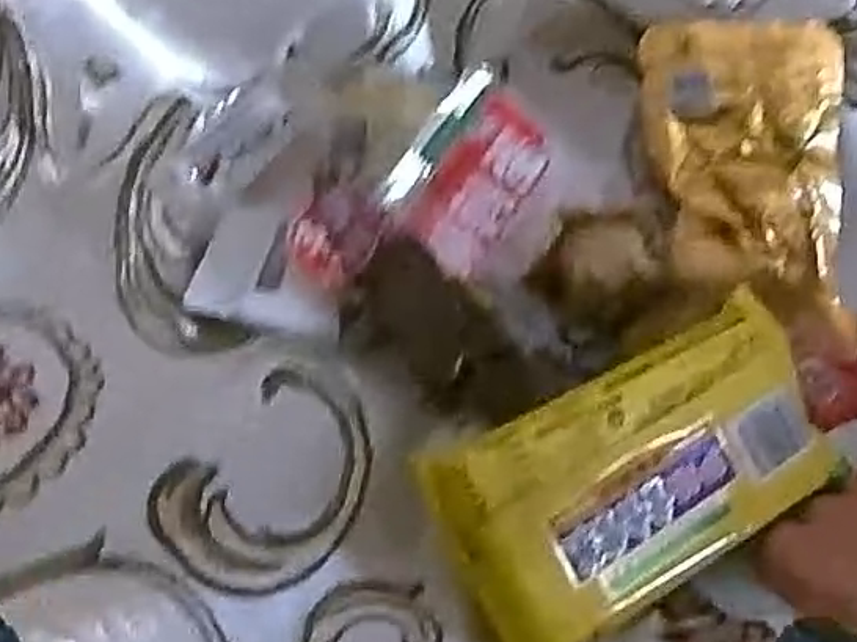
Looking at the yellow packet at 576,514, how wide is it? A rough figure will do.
5 centimetres
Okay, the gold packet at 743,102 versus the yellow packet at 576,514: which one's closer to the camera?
the yellow packet
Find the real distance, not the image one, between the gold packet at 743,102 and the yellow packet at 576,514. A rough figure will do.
14 centimetres
